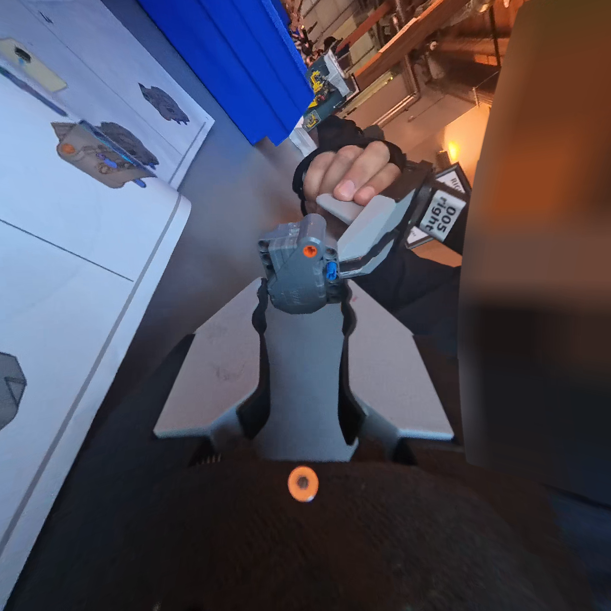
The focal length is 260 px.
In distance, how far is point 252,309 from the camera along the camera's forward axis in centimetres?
10.6

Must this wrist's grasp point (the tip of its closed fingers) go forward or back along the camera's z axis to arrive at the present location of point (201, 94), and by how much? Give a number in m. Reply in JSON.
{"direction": "forward", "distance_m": 0.139}

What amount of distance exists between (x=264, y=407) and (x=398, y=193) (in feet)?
0.536

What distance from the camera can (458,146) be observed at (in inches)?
186.02

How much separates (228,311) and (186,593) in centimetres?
7.9

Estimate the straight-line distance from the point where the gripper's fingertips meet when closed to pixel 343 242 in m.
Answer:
0.034

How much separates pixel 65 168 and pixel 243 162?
0.254m

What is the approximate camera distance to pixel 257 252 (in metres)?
0.240

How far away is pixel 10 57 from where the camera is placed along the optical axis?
12.1cm

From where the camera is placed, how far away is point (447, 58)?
458.4 centimetres

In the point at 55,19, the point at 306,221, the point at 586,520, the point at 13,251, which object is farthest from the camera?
the point at 586,520

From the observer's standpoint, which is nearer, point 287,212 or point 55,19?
point 55,19

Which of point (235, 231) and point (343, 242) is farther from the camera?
point (235, 231)

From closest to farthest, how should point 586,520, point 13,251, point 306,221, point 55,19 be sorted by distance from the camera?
point 13,251, point 306,221, point 55,19, point 586,520

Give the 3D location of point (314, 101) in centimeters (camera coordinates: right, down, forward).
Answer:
(2.7, -59.2, 74.5)

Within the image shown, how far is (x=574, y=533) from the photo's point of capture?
204 mm

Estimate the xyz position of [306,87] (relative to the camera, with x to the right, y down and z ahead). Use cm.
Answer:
(0.1, -25.6, 30.1)

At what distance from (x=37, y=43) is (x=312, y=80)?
0.767 m

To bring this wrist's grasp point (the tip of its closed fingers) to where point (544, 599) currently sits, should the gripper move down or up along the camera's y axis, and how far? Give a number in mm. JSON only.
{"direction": "down", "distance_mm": 59}

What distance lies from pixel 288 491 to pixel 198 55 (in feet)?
1.338

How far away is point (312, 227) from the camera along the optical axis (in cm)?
11.6

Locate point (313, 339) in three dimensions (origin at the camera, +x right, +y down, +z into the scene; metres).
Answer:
(0.008, 0.035, 0.261)

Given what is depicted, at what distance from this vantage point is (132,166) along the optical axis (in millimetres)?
99

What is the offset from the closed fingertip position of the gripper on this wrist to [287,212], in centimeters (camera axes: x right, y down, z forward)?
(-2.4, -11.5, 20.5)

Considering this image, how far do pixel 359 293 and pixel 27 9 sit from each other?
0.238m

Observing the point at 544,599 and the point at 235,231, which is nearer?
the point at 544,599

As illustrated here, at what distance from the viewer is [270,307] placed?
0.221 metres
